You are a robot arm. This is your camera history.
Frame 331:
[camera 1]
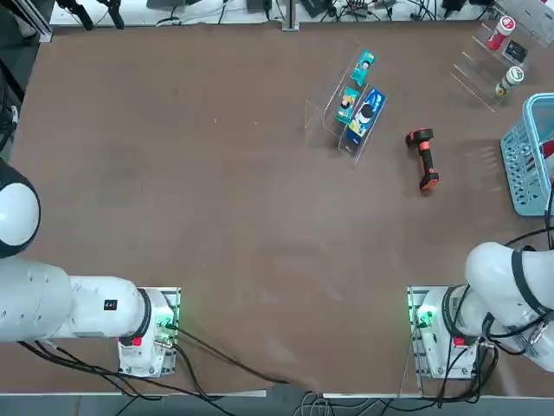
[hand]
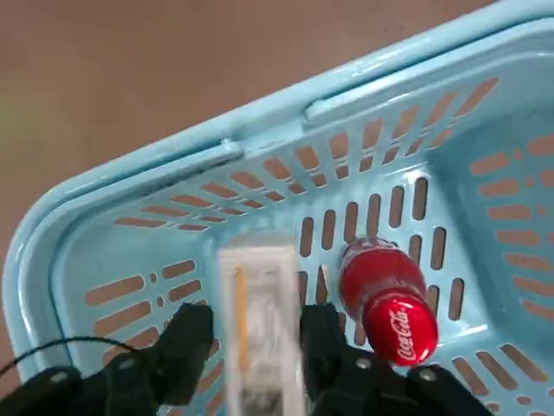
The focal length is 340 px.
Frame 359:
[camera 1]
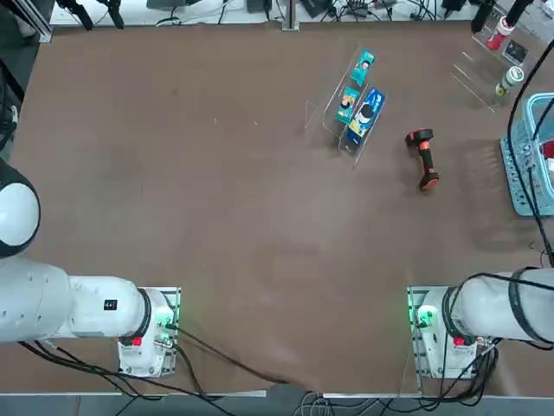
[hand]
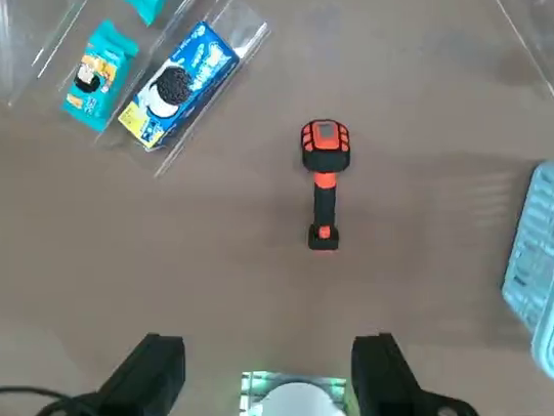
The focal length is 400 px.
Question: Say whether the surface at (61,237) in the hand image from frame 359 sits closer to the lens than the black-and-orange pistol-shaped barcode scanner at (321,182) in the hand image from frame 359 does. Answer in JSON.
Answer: {"result": false}

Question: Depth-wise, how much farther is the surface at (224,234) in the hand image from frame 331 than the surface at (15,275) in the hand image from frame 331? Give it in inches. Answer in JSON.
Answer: {"result_in": 6.6}

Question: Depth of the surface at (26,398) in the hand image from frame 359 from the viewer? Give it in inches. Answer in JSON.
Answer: {"result_in": 31.0}

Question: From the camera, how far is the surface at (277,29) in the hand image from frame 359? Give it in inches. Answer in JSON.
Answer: {"result_in": 23.5}

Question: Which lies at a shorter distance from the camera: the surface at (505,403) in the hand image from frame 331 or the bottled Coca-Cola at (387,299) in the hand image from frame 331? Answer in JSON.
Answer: {"result": "bottled Coca-Cola at (387,299) in the hand image from frame 331"}

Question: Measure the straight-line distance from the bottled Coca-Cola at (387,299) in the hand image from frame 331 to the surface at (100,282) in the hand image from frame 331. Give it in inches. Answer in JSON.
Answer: {"result_in": 6.8}

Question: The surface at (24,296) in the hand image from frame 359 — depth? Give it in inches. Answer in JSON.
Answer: {"result_in": 28.8}

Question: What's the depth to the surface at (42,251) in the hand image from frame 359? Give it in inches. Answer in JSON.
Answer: {"result_in": 27.9}

